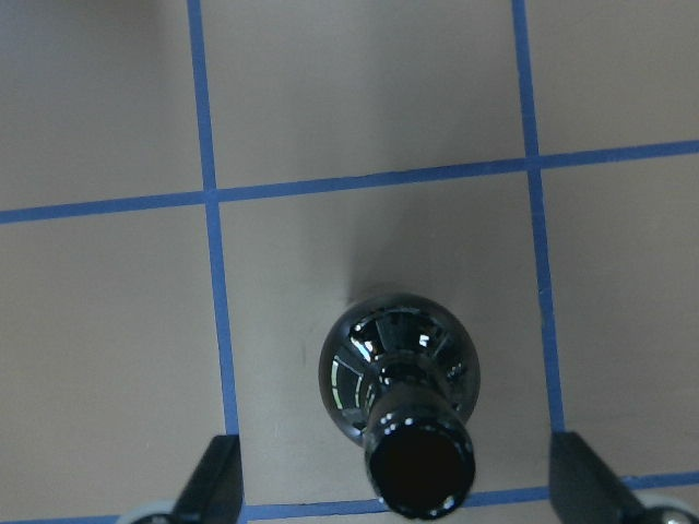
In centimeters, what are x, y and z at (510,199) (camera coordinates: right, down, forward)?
(11.5, -4.6, 37.2)

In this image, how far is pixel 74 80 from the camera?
1.259ft

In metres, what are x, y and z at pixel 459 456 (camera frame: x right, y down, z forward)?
(0.026, 0.049, 0.126)

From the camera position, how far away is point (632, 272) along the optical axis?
36.9 centimetres

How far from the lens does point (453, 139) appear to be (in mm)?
374

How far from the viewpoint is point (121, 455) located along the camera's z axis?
0.385 metres

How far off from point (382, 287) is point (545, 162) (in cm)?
15.1

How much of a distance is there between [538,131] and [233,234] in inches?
9.41

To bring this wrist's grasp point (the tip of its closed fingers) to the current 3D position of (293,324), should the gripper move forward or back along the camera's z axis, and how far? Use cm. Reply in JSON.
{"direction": "forward", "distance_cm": 21.9}

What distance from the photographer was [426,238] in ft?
1.230

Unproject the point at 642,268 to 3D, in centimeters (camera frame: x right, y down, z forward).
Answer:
(21.1, 0.5, 36.9)

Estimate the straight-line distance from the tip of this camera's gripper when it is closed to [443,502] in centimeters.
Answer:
3.5

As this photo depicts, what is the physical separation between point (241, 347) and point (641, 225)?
0.309 meters

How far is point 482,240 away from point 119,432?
1.018ft

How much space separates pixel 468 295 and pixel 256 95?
0.218 m

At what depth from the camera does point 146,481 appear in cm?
38.4

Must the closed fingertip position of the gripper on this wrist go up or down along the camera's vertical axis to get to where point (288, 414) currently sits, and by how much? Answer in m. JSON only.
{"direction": "down", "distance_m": 0.057}

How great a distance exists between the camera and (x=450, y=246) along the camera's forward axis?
1.228 feet

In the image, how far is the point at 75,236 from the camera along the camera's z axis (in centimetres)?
38.5

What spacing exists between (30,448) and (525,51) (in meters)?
0.480

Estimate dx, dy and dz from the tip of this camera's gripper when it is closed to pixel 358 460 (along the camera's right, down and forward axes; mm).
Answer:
(-8, 91, 217)

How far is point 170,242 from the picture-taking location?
382 millimetres
